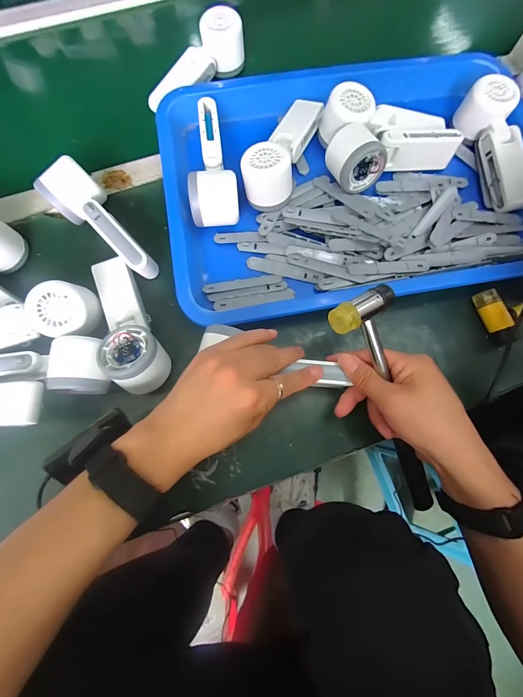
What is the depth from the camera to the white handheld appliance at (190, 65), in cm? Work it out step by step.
Edge pixels: (225, 5), (154, 113)
Real span across the line of sight ~ 17.7 cm
Apparent span = sqrt((225 - 154)**2 + (113 - 5)**2) = 129 px
Focal length ~ 300 px
Distance = focal length * real span / apparent span = 300 * 17.7 / 129 = 41.2 cm
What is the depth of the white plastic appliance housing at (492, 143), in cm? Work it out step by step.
Edge pixels: (489, 74), (498, 212)
Real span across the line of sight ~ 17.8 cm
Apparent span = sqrt((498 - 489)**2 + (212 - 74)**2) = 138 px
Distance = focal length * real span / apparent span = 300 * 17.8 / 138 = 38.7 cm
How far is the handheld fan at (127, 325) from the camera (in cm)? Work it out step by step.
Edge pixels: (92, 265), (149, 393)
Real span across the line of sight ~ 15.3 cm
Apparent span = sqrt((149 - 92)**2 + (393 - 265)**2) = 140 px
Distance = focal length * real span / apparent span = 300 * 15.3 / 140 = 32.8 cm
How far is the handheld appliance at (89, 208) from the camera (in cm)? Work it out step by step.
Edge pixels: (48, 168), (157, 277)
Real span across the line of sight ~ 17.8 cm
Apparent span = sqrt((157 - 48)**2 + (277 - 168)**2) = 154 px
Distance = focal length * real span / apparent span = 300 * 17.8 / 154 = 34.7 cm
